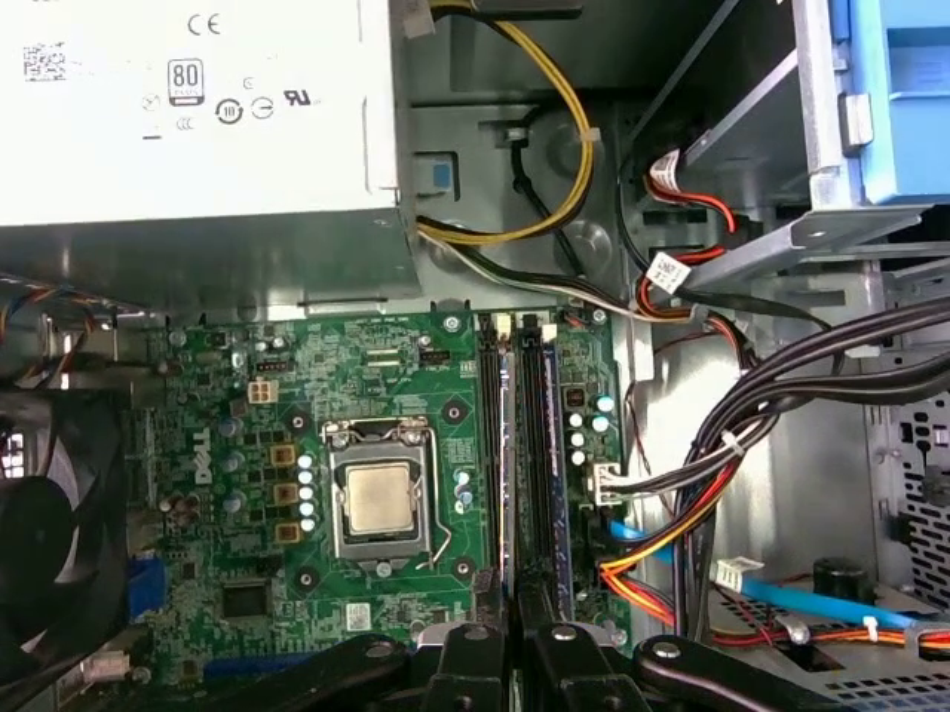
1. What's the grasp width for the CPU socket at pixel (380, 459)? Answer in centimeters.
4.5
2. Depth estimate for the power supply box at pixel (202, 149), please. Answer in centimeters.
14.5
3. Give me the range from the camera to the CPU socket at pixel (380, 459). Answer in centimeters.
27.9
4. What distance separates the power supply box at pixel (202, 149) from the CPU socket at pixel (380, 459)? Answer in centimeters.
16.8
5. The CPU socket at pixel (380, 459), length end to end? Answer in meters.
0.066
